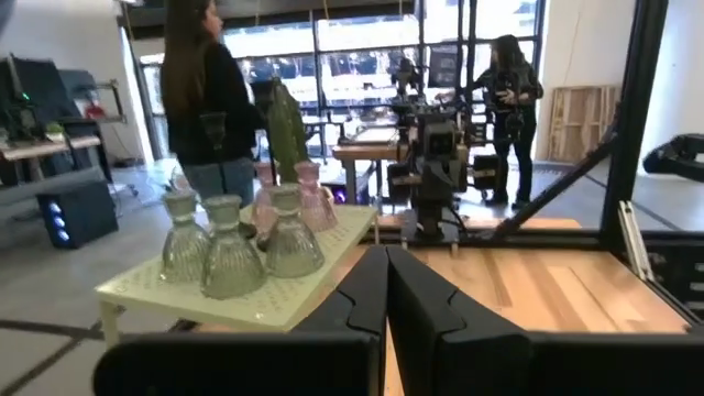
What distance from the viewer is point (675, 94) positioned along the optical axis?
3.471m

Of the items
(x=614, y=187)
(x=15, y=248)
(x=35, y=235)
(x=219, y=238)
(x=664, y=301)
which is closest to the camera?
(x=219, y=238)

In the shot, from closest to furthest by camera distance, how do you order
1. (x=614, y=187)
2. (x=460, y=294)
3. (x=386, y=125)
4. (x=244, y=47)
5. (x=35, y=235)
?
(x=460, y=294)
(x=614, y=187)
(x=386, y=125)
(x=35, y=235)
(x=244, y=47)

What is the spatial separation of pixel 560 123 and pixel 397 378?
4.639 metres

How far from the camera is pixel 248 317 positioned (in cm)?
32.7

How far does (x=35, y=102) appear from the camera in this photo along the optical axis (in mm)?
3229

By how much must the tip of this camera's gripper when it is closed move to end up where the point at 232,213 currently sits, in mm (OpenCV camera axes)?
(-135, -7, 254)

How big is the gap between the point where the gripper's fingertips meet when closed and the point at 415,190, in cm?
53.0

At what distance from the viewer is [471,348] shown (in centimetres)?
4.8

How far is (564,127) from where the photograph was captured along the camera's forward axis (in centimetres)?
423.3

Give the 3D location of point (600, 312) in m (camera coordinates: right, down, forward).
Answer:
(0.379, 0.171, 0.545)

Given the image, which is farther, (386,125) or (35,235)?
(35,235)

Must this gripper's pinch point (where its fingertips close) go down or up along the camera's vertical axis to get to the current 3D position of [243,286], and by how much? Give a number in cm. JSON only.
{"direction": "down", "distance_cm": 6.7}

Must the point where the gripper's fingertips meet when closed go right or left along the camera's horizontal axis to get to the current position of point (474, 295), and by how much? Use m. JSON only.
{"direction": "right", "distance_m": 0.197}

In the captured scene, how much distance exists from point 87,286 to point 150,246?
22.79 inches

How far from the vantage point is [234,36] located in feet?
14.521

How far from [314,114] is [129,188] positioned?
226.6 cm

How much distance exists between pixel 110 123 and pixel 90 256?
6.805 feet

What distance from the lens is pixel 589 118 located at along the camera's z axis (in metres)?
4.154

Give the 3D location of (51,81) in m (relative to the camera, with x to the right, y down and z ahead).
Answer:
(-2.905, -1.153, 3.372)

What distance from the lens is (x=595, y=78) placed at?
4025mm

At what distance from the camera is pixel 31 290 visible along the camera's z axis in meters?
2.226

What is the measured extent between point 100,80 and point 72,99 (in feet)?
2.576

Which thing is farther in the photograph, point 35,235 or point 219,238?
point 35,235

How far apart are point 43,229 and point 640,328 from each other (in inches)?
164.90

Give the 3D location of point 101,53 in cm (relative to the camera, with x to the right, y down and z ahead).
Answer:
(-302.7, -178.3, 421.4)
